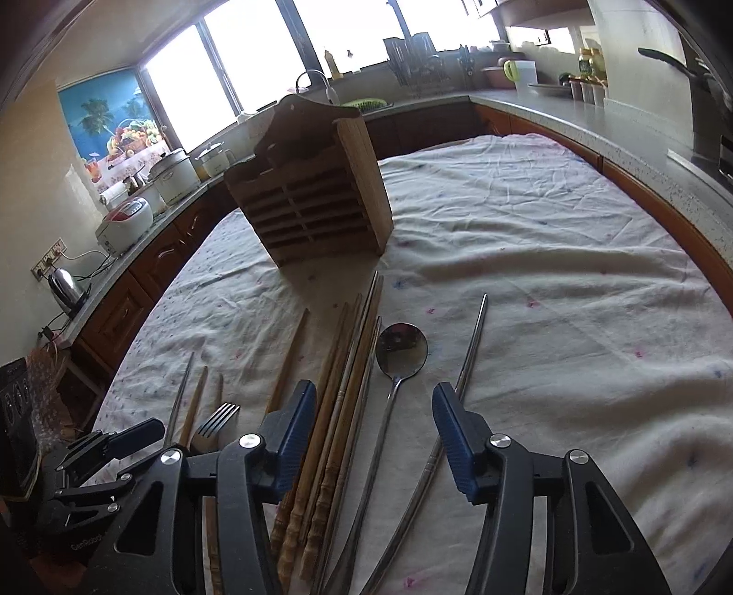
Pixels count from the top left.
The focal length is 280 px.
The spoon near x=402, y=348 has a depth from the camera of 17.4 centimeters.
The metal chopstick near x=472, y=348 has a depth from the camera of 17.4 centimeters.
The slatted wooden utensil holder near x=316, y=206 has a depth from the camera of 25.6 centimeters.
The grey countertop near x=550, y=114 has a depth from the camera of 39.4 centimeters.
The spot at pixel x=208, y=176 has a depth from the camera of 146.7 centimeters.
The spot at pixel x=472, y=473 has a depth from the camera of 7.0 centimeters.
